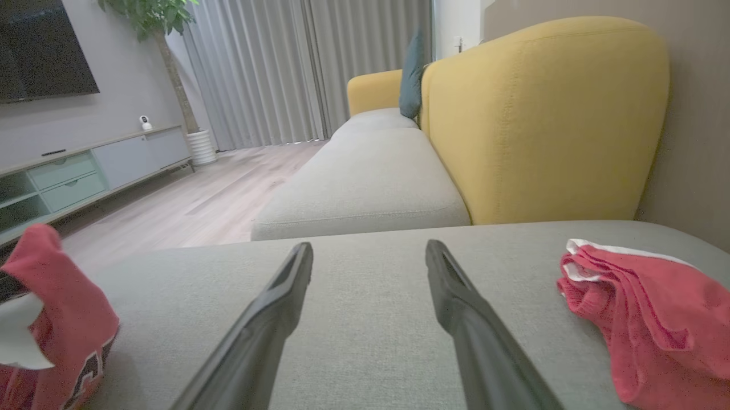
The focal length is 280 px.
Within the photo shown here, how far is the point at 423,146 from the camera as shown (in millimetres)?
1147

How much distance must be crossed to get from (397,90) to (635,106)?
2.42 meters

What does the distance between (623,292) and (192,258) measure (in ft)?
1.93

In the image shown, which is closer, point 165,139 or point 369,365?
point 369,365

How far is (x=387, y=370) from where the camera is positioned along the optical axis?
0.816 feet

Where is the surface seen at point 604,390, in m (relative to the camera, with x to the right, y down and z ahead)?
(0.187, 0.128, 0.210)

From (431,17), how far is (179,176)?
3.21 meters

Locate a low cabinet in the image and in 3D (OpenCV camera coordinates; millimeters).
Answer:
[85,171], at (-1938, -390, 1870)

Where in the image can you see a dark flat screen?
(39, 52)

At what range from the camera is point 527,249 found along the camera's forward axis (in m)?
0.39

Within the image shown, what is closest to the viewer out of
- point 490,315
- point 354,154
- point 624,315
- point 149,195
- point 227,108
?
point 490,315

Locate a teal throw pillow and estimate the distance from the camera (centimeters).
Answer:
(410, 73), 168.1 centimeters

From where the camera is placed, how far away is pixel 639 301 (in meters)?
0.20

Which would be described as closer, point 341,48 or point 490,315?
point 490,315

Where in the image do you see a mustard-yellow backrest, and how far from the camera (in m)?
(542, 114), 0.477 m

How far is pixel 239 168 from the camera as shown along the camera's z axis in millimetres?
2808

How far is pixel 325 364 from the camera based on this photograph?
26.3cm

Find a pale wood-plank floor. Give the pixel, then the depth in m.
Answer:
(188, 205), 1.974 m

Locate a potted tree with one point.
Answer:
(177,82)

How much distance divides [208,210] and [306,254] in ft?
6.59

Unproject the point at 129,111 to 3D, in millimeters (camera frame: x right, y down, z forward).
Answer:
(-2234, -1105, 2574)

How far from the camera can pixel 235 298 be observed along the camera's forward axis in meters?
0.37

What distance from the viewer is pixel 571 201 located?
53.8cm
